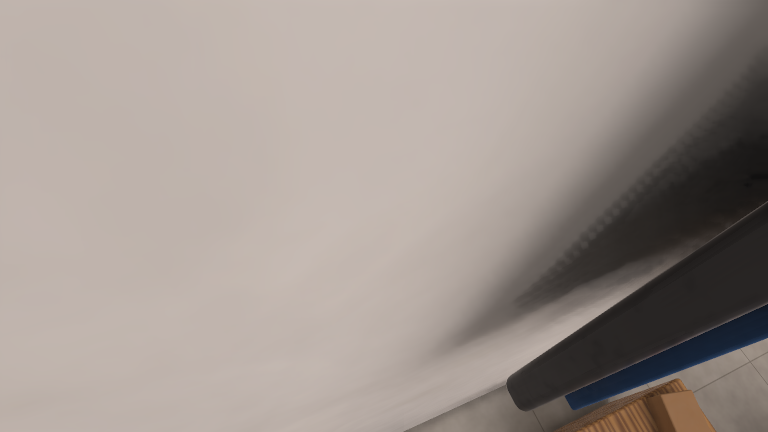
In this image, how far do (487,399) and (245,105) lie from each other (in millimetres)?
2247

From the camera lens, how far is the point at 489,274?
18.33 inches

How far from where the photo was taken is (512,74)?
206mm

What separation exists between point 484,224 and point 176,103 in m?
0.243

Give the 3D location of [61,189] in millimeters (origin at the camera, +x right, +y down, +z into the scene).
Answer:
(-106, -9, 158)

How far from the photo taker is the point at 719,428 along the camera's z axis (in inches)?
87.94

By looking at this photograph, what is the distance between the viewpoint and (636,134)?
0.318 metres

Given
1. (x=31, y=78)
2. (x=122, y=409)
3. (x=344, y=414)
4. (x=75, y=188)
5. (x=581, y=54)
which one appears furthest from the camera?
(x=344, y=414)

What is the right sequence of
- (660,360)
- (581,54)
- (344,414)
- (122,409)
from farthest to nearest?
(344,414) → (660,360) → (122,409) → (581,54)

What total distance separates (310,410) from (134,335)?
0.481 metres

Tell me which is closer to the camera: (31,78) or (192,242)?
(31,78)

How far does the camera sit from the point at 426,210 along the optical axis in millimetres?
285

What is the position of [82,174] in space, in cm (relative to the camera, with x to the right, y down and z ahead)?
(-9.8, -1.4, 15.6)

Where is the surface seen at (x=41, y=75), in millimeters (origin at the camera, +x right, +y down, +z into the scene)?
(-88, -36, 123)

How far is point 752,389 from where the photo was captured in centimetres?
235.5

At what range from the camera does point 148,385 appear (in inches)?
13.48

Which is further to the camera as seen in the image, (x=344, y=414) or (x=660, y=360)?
(x=344, y=414)

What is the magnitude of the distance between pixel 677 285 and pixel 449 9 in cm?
28.7

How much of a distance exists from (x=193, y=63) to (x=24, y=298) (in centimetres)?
13.7

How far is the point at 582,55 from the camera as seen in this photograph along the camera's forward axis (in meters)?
0.215

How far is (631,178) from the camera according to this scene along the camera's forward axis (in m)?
0.393

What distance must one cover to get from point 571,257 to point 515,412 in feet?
6.065

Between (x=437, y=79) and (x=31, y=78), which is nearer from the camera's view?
(x=31, y=78)
